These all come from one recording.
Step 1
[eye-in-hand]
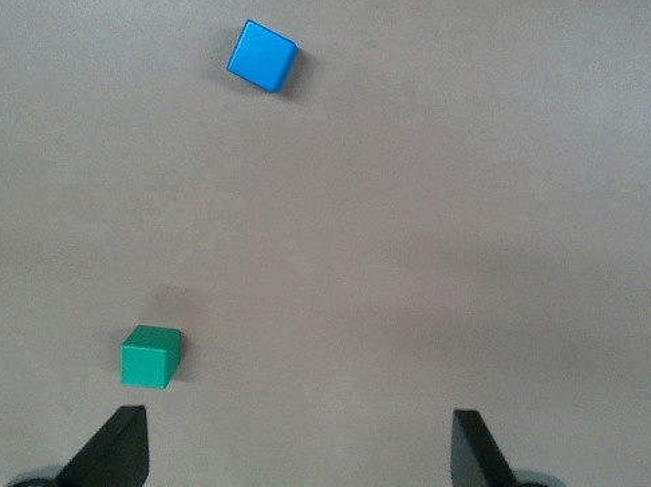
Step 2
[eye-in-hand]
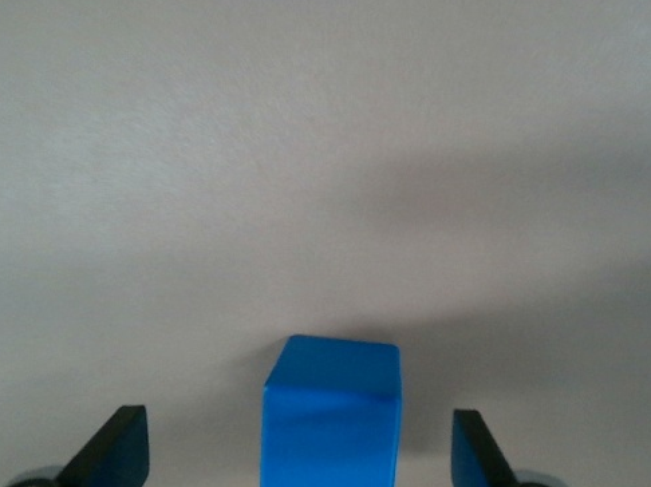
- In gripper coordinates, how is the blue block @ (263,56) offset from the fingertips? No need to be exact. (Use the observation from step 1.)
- Left: 6 centimeters, up: 18 centimeters, forward: 33 centimeters.
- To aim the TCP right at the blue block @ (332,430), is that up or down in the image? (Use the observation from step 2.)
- Down.
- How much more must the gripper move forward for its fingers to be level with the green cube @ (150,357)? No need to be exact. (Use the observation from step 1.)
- 38 centimeters.
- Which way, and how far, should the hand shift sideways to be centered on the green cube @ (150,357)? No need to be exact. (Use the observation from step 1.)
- Left: 19 centimeters.
